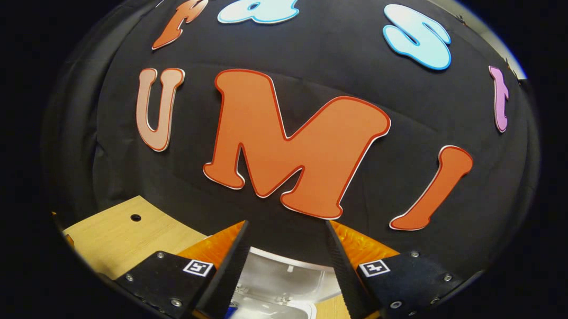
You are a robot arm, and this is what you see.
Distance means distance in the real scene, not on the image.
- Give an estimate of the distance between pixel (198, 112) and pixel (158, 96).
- 18.8 cm
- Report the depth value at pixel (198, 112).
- 34.3 cm
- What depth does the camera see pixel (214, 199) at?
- 43.3 cm
